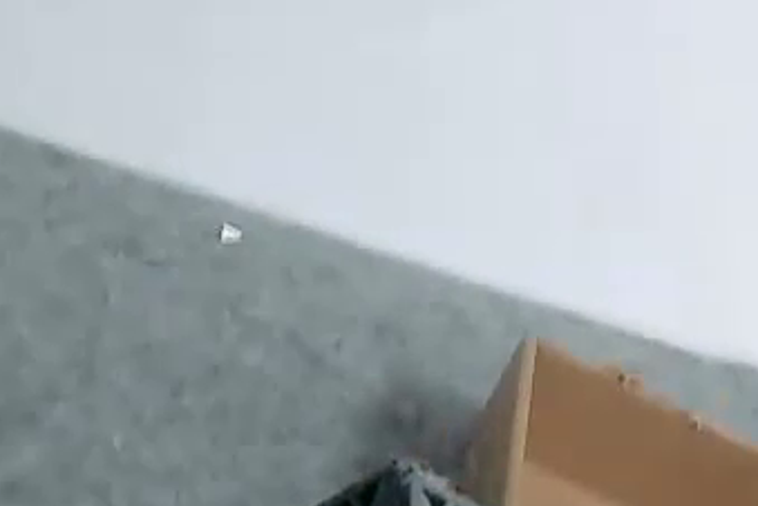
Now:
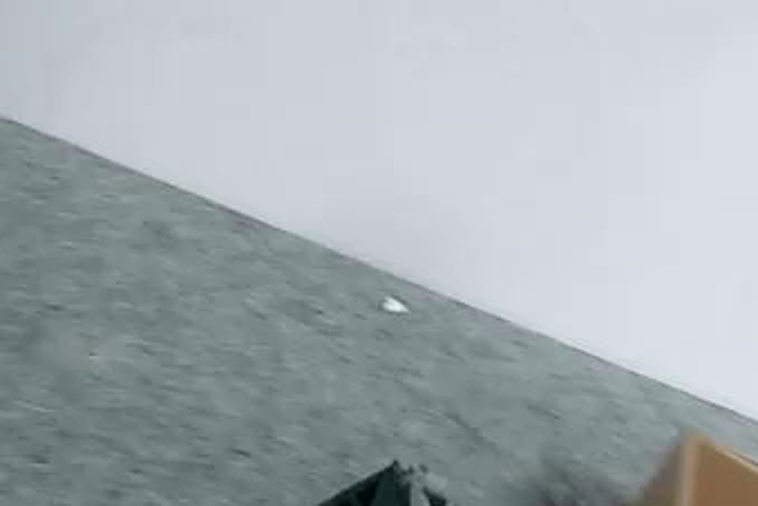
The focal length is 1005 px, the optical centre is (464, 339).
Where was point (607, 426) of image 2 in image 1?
[454, 340]
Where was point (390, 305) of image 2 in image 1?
[227, 233]
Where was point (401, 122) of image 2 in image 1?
[217, 39]
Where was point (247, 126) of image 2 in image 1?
[49, 51]
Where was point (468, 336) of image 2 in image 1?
[309, 261]
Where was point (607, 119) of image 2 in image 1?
[432, 28]
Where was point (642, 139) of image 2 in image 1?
[470, 48]
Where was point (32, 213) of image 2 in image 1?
out of view
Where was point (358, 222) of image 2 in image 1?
[184, 149]
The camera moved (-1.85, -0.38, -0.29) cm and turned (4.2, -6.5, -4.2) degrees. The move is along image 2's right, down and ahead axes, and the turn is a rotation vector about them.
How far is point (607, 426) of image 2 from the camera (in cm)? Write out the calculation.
In image 1: (454, 340)
Lens distortion: small
With the camera's turn undone = (454, 340) rotated by (-4.2, 6.5, 4.2) degrees = (566, 417)
Shift in x = 566 − 607 = -41 px
Pixels from centre = 566 − 464 = 102 px
Depth = (focal length × move right − pixels from centre × move ahead) ÷ shift = (1005 × (-1.85) − 102 × (-0.29)) ÷ (-41) = (-1859.25 − (-29.58)) ÷ (-41) = -1829.67 ÷ (-41) = 44.6 cm
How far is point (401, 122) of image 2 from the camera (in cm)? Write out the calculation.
In image 1: (217, 39)
Lens distortion: small
With the camera's turn undone = (217, 39) rotated by (-4.2, 6.5, 4.2) degrees = (358, 110)
Shift in x = 358 − 401 = -43 px
Pixels from centre = 358 − 464 = -106 px
Depth = (focal length × move right − pixels from centre × move ahead) ÷ shift = (1005 × (-1.85) − (-106) × (-0.29)) ÷ (-43) = (-1859.25 − 30.74) ÷ (-43) = -1889.99 ÷ (-43) = 44.0 cm
